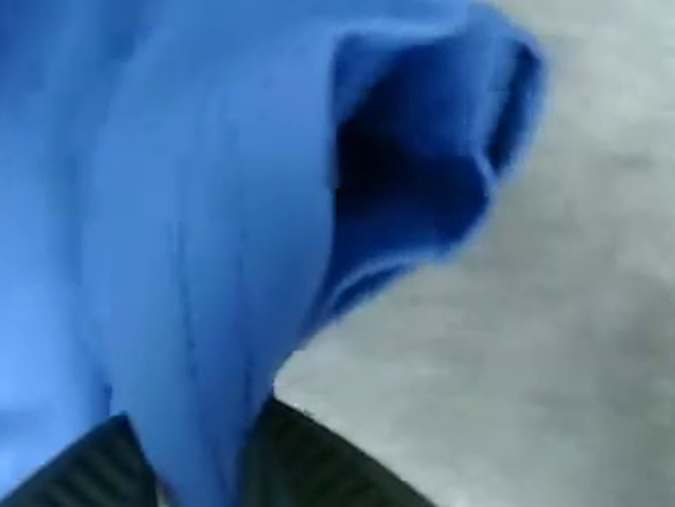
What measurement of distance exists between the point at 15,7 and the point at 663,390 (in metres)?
0.137

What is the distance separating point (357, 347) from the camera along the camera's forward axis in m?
0.179

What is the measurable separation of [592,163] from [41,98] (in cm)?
9.7

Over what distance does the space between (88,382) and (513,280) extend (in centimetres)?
8.1

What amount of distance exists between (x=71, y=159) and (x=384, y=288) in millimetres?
63

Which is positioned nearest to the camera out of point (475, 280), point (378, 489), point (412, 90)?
point (378, 489)

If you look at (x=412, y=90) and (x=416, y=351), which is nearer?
(x=412, y=90)

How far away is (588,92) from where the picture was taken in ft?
0.531

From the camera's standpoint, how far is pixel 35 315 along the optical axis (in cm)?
16.2

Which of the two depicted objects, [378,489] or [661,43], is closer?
[378,489]

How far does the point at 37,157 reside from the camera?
15.5cm

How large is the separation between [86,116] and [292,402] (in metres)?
0.070

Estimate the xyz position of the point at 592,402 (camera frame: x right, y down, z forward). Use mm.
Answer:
(49, 29, 182)

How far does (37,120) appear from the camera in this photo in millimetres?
154

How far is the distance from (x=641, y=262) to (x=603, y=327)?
1.4cm

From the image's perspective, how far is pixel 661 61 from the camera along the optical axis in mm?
160

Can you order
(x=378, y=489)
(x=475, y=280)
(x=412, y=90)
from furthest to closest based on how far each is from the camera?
(x=475, y=280) > (x=412, y=90) > (x=378, y=489)

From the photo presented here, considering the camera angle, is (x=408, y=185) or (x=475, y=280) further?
(x=475, y=280)

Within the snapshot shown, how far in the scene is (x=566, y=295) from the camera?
0.574 ft

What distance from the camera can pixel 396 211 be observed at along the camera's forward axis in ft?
0.489

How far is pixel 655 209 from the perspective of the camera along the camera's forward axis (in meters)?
0.169

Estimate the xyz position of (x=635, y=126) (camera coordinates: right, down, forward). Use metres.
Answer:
(0.052, -0.022, 0.164)

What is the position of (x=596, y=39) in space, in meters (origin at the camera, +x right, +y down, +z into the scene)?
(0.044, -0.036, 0.159)
